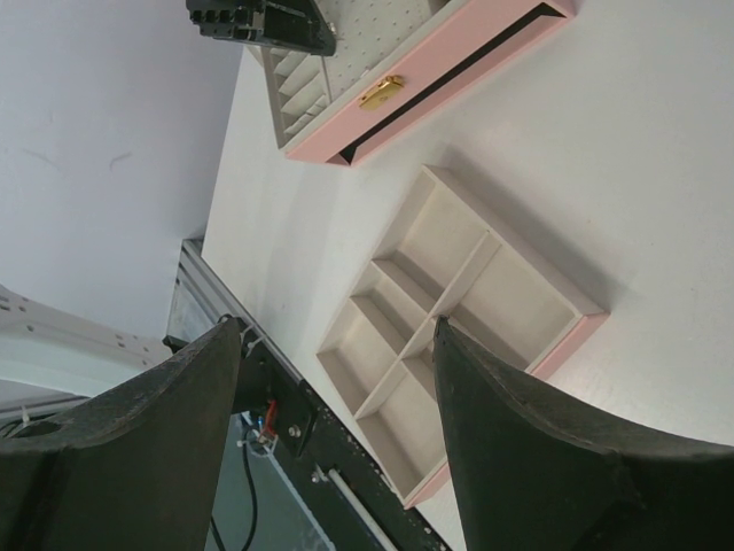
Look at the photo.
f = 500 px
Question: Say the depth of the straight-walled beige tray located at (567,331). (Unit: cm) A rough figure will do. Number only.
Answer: 30

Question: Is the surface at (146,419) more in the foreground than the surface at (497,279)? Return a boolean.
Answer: True

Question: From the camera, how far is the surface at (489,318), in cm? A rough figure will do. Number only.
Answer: 37

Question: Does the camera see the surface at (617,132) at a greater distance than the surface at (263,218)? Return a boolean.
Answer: False

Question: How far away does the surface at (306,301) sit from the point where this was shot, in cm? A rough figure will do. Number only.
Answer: 54

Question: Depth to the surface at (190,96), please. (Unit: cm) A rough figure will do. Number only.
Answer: 68

